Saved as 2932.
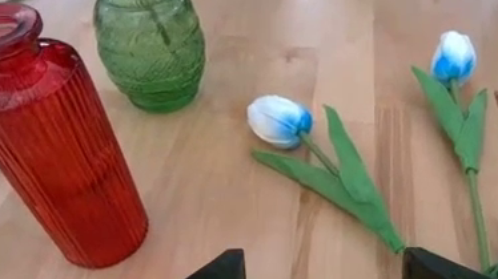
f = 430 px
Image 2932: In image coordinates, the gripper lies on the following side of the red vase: right.
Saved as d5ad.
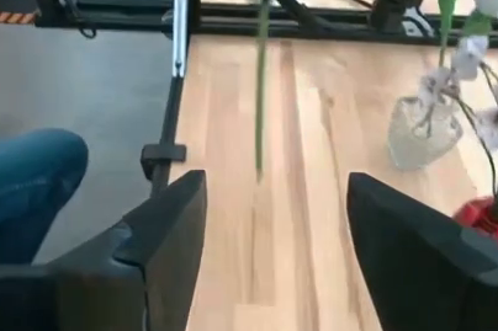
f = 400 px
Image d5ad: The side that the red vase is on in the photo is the right.
